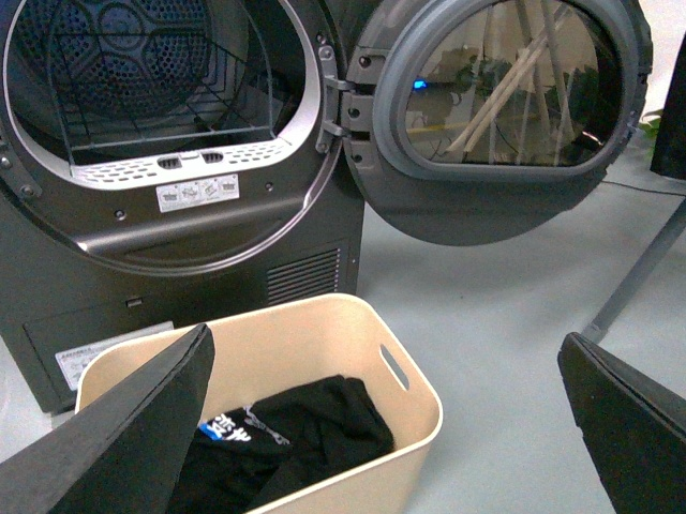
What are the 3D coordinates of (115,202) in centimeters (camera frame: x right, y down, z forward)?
(-30.3, -8.0, 56.7)

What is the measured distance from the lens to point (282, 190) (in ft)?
2.235

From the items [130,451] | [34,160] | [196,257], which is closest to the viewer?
[130,451]

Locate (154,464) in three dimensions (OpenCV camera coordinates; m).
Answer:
(-0.034, 0.036, 0.077)

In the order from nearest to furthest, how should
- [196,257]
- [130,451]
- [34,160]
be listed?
1. [130,451]
2. [34,160]
3. [196,257]

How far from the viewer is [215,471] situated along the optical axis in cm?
51.1

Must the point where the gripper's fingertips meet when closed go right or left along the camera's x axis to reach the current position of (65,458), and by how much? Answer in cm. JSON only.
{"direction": "left", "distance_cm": 4.8}

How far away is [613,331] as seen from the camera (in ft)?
3.026

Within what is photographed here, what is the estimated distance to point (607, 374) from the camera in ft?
0.276

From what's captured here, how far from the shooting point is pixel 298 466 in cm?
51.6

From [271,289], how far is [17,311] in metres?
0.352

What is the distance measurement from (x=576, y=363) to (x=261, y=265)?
64.2 centimetres

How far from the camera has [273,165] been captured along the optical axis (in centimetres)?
66.1

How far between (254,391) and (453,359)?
0.390 metres

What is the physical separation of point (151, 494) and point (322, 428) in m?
0.521

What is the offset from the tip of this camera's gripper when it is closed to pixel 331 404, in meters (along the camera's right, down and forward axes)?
(-0.024, 0.176, 0.495)

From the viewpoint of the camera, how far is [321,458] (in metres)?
0.531

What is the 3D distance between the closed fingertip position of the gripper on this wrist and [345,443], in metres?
0.496

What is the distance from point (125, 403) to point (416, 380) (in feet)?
1.503

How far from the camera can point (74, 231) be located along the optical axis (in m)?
0.549

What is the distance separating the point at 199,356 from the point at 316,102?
610 millimetres

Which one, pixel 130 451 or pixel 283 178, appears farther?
pixel 283 178

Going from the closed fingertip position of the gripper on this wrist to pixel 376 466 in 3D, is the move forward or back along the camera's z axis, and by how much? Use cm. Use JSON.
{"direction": "forward", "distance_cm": 27.0}

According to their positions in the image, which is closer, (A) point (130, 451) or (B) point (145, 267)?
(A) point (130, 451)

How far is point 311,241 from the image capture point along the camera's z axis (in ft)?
2.405

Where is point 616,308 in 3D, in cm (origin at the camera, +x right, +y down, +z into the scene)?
(63.8, 10.6, 98.6)
